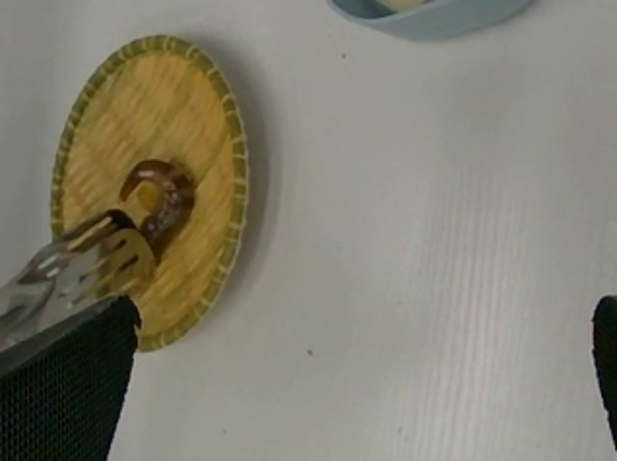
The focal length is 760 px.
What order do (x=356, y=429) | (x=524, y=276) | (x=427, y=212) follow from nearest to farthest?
(x=524, y=276) < (x=427, y=212) < (x=356, y=429)

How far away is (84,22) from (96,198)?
131mm

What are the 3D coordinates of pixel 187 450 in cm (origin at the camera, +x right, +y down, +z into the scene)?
(-6.6, 12.2, 43.2)

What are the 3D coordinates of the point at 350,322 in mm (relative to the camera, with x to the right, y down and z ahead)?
(20, 43, 358)

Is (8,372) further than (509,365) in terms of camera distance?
No

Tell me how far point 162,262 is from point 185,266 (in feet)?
0.068

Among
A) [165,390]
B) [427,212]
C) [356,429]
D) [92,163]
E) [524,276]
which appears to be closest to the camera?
[524,276]

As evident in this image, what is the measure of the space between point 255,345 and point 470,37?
19.0 centimetres

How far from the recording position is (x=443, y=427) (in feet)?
1.053

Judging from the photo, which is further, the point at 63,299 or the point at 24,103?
the point at 24,103

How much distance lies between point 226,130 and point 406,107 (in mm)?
103

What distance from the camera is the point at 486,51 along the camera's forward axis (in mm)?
314

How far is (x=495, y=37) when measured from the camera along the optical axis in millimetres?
311

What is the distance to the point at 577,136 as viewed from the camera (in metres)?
0.285

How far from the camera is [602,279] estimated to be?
276 mm

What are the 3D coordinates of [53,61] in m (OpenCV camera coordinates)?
(-0.179, -0.120, 0.551)

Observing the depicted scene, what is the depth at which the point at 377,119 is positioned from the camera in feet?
1.156

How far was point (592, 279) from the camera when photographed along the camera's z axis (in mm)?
279

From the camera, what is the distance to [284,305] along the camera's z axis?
38.7cm

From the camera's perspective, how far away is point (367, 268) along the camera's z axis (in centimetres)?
35.2

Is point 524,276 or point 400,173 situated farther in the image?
point 400,173

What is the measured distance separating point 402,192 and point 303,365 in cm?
10.1

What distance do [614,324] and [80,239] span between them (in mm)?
337
